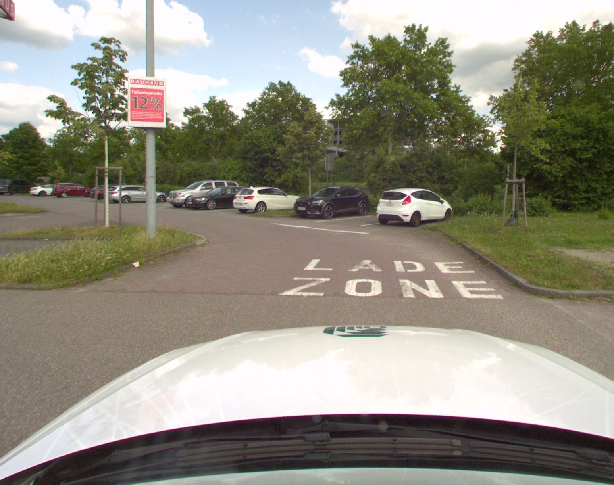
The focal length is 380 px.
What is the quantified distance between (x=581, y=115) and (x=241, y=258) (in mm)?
18969

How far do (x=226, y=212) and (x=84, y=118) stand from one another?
1088 centimetres

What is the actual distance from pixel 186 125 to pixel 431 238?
47.8 meters

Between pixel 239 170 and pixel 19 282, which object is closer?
pixel 19 282

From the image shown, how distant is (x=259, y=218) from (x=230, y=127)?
38.9 metres

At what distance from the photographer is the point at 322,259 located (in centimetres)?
799

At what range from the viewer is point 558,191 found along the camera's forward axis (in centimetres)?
1777

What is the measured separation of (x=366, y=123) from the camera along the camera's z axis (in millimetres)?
30996

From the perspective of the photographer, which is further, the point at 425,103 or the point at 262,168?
the point at 262,168

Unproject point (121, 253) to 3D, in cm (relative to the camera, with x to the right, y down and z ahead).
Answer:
(-354, 15, 803)

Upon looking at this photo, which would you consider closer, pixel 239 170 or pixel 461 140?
pixel 239 170

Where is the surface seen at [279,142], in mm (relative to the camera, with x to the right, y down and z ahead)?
(-2383, -8905, 34172)

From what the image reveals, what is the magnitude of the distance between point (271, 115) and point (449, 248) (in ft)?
111

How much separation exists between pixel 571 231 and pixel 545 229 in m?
0.65

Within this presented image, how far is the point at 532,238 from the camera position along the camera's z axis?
8.90 meters

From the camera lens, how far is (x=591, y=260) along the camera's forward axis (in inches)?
257

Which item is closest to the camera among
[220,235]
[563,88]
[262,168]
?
[220,235]

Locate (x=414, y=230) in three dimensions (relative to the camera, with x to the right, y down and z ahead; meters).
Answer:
(3.71, -0.39, 12.86)

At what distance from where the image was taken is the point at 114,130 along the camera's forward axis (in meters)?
12.3

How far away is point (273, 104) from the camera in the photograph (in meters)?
39.9

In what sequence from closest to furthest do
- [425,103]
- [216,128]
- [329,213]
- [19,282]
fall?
1. [19,282]
2. [329,213]
3. [425,103]
4. [216,128]

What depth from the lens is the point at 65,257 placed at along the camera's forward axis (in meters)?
7.84

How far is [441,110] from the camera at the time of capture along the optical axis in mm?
32590
